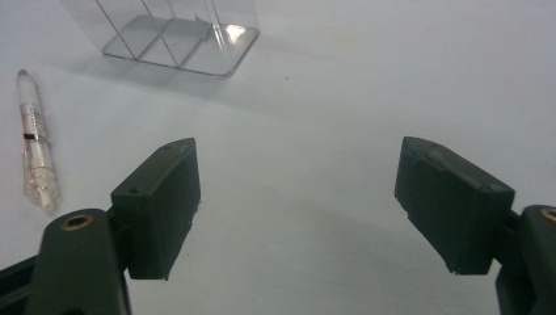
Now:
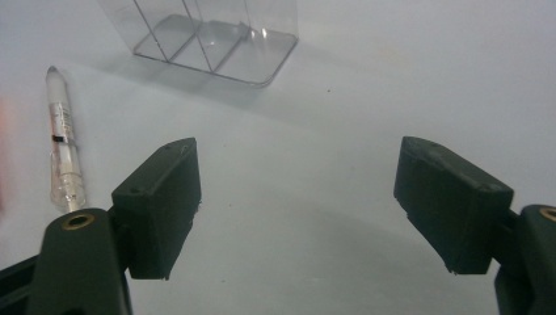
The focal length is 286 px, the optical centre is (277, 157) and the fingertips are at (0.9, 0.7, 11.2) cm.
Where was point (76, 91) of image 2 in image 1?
[47, 91]
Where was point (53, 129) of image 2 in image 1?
[24, 127]
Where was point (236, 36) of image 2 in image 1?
[200, 32]
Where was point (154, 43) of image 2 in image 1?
[121, 44]
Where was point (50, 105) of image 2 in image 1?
[21, 106]
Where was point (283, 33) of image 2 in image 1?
[245, 27]
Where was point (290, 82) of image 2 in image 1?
[252, 72]
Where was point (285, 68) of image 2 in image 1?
[246, 60]
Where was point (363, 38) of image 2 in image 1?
[320, 28]
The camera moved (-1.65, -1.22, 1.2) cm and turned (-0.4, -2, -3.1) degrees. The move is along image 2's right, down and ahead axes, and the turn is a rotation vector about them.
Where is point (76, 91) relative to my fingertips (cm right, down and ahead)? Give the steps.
In image 1: (47, 91)
Lens distortion: small
Without the rotation = (47, 91) rotated by (0.4, 2, 3.1) degrees = (66, 79)
Disparity in y = 79 − 91 = -12 px
Pixels from centre = 79 − 157 = -78 px
Depth = (focal length × move down − pixels from centre × move ahead) / disparity = (286 × (-1.22) − (-78) × 1.2) / (-12) = (-348.92 − (-93.6)) / (-12) = -255.32 / (-12) = 21.3 cm
Right of the camera ≈ -15.2 cm
Down from the camera ≈ -5.0 cm
From the fingertips = (right, down, depth) − fingertips = (-15.2, -5.0, 21.3) − (0.9, 0.7, 11.2) = (-16.1, -5.7, 10.1) cm
Between the fingers? no
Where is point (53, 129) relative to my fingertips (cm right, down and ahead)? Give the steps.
In image 1: (24, 127)
Lens distortion: small
Without the rotation = (24, 127) rotated by (0.4, 2, 3.1) degrees = (43, 113)
Disparity in y = 113 − 129 = -16 px
Pixels from centre = 113 − 157 = -44 px
Depth = (focal length × move down − pixels from centre × move ahead) / disparity = (286 × (-1.22) − (-44) × 1.2) / (-16) = (-348.92 − (-52.8)) / (-16) = -296.12 / (-16) = 18.5 cm
Right of the camera ≈ -14.7 cm
Down from the camera ≈ -1.8 cm
From the fingertips = (right, down, depth) − fingertips = (-14.7, -1.8, 18.5) − (0.9, 0.7, 11.2) = (-15.6, -2.5, 7.3) cm
Between the fingers? no
